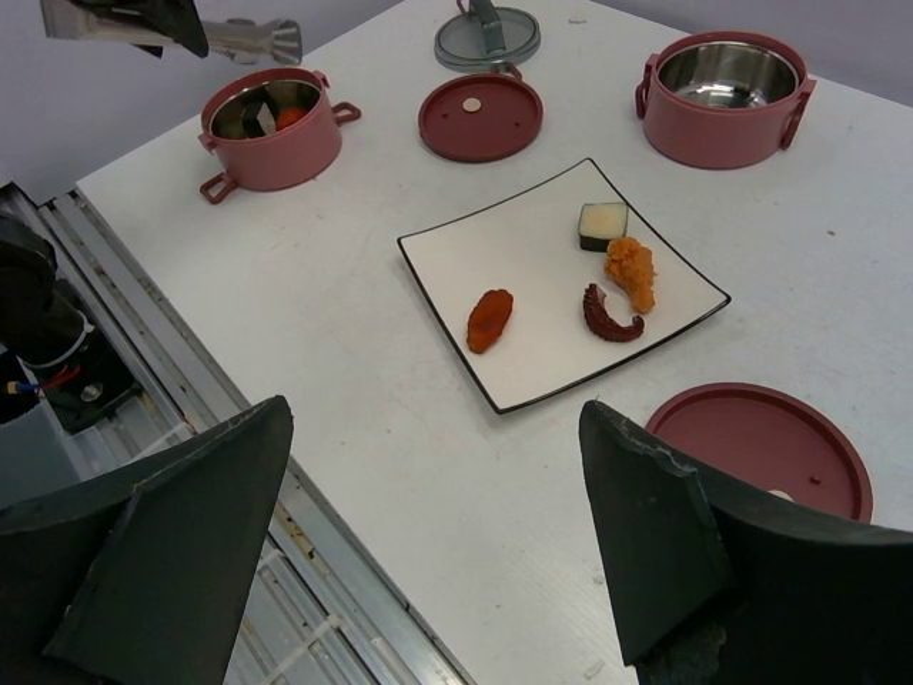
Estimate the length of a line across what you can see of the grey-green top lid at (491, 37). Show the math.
True size ≈ 14.2 cm
Endpoints: (435, 37), (539, 37)
Size in the image = 539 - 435 = 104 px
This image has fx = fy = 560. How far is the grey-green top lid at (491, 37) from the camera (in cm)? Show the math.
Distance from the camera = focal length · true size / size in the image = 560 · 14.2 / 104 = 76.5 cm
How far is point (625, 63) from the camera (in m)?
0.691
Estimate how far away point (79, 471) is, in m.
0.464
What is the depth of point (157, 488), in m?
0.085
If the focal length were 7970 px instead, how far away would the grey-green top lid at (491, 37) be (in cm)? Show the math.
Distance from the camera = focal length · true size / size in the image = 7970 · 14.2 / 104 = 1088.2 cm
